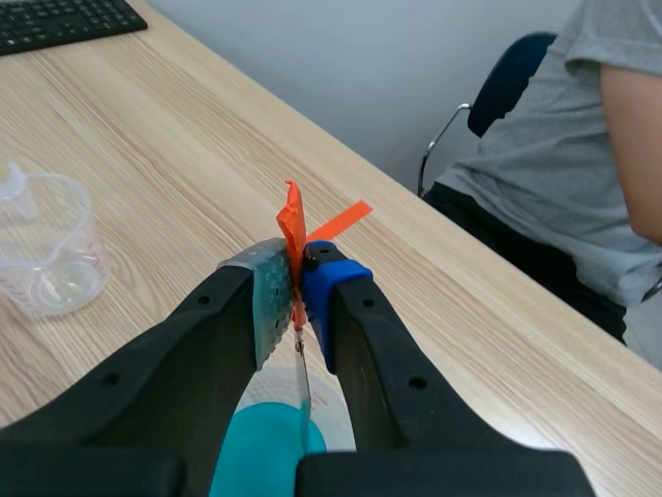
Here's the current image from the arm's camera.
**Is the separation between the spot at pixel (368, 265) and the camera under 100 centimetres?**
Yes

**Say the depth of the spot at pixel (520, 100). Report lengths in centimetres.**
69.8 centimetres

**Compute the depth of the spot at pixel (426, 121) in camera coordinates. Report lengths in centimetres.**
95.7 centimetres

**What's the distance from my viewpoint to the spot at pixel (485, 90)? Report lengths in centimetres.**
79.8 centimetres

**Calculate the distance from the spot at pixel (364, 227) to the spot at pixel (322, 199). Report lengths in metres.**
0.061 metres

